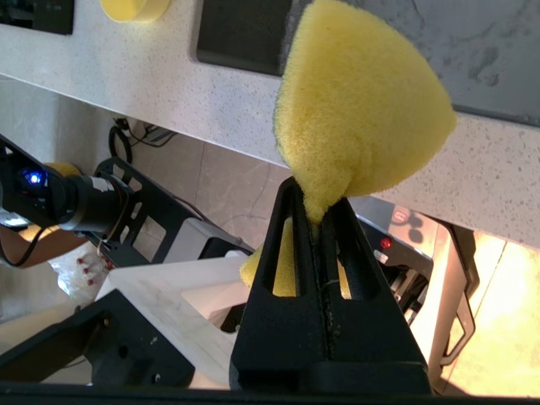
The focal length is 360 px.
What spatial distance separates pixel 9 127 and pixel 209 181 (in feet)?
6.144

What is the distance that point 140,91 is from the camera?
0.564 meters

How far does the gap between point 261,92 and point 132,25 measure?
266 mm

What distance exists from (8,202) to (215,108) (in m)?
0.274

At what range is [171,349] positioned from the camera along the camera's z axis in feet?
0.787

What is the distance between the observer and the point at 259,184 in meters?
1.513

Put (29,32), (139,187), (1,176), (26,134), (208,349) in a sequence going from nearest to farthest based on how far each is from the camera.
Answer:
(208,349) → (1,176) → (139,187) → (29,32) → (26,134)

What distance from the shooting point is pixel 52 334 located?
0.235 metres

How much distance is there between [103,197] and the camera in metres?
0.565

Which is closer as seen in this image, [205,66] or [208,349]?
[208,349]

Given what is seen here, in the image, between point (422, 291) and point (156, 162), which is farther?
point (156, 162)

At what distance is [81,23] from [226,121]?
359 mm

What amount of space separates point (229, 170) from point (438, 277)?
0.956 m

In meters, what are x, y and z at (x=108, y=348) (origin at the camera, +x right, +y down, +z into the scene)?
(-0.111, 0.100, 0.254)

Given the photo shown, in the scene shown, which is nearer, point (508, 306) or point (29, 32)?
point (29, 32)

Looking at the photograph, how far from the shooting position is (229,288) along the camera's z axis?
39.1 cm

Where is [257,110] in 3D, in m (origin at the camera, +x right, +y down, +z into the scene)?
(-0.015, -0.112, 0.448)

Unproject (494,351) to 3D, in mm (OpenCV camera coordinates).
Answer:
(676, 451, 1090)

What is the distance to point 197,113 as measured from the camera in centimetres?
50.5

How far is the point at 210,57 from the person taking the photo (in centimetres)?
52.6

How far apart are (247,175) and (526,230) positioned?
1272mm

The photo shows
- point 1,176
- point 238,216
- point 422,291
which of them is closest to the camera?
point 1,176

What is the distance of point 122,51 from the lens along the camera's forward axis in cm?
57.5
